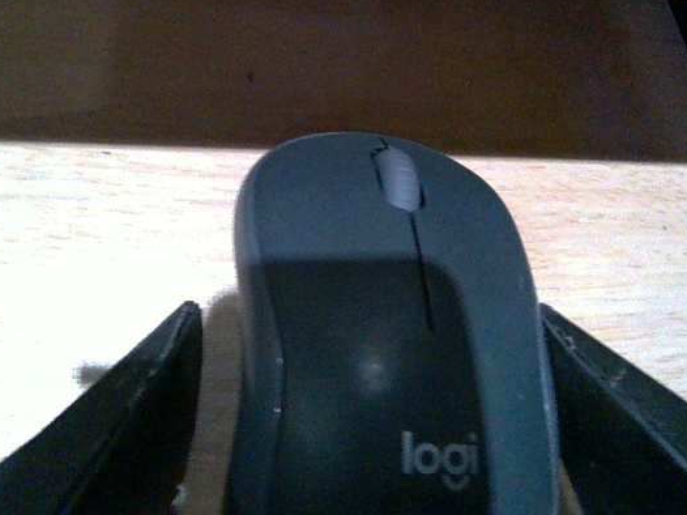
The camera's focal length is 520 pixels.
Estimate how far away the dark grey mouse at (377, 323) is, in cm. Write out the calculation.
True size ≈ 5.1 cm
Edge pixels: (244, 323), (542, 323)
Size in the image = 542 - 244 = 298 px
Distance = focal length · true size / size in the image = 520 · 5.1 / 298 = 8.9 cm
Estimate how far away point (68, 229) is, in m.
0.109
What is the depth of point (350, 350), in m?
0.079
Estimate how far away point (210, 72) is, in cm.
12.9
